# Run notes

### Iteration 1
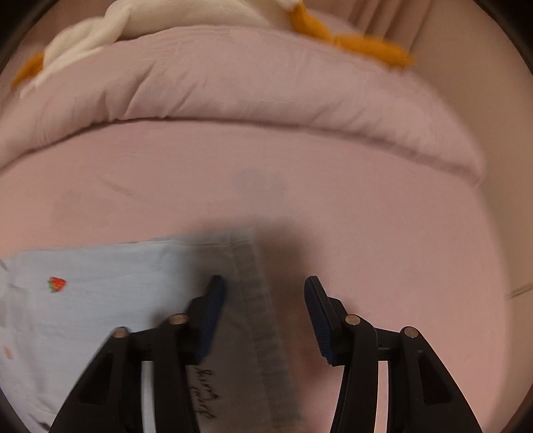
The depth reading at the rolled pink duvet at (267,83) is 13 centimeters.
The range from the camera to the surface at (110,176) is 10 centimeters.

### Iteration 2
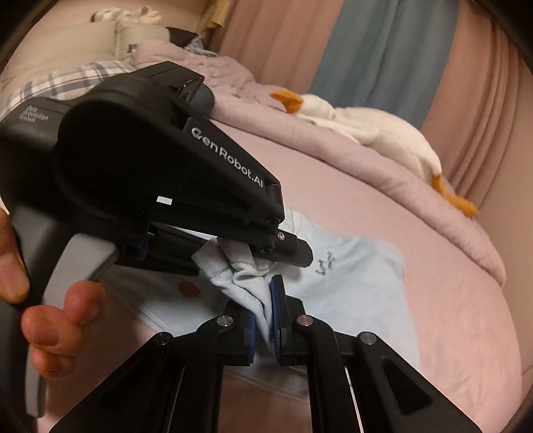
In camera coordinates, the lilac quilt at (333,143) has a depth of 44 centimeters.
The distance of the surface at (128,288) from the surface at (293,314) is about 11 centimeters.
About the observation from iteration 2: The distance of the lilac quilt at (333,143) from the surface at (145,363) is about 50 centimeters.
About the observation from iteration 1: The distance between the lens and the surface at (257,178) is 11 centimeters.
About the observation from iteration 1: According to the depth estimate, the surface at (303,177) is 12 centimeters from the camera.
